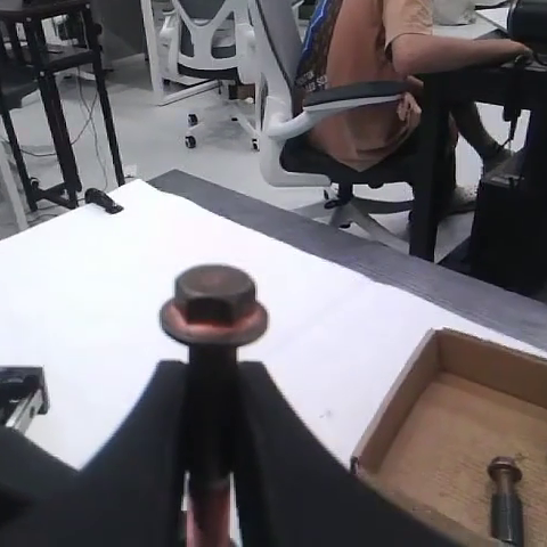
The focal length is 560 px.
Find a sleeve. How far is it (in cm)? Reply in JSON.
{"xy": [408, 22], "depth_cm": 129.9}
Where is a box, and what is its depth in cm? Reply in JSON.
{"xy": [471, 401], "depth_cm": 44.1}
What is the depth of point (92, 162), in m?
2.833
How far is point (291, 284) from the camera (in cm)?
60.1
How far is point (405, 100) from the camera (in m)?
1.538
